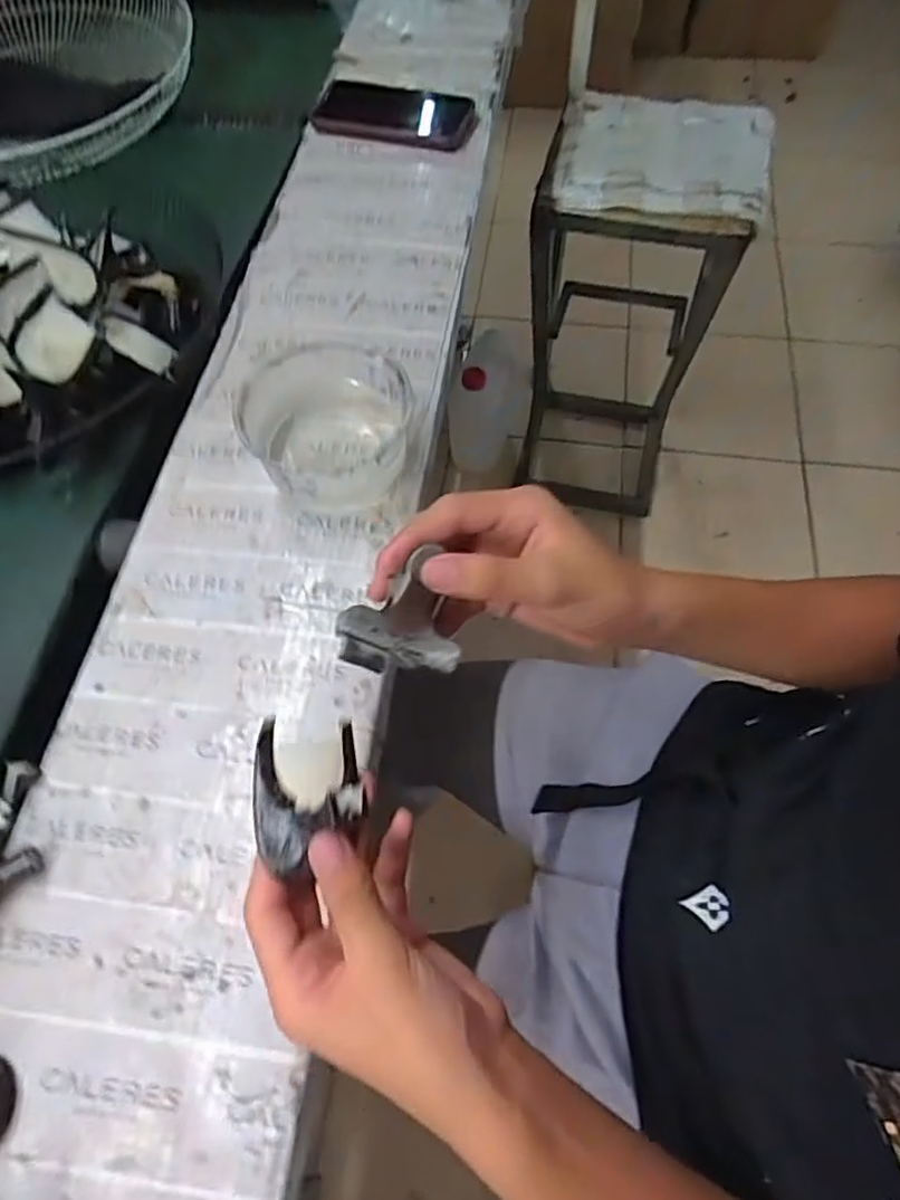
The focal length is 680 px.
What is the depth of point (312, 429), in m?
0.447
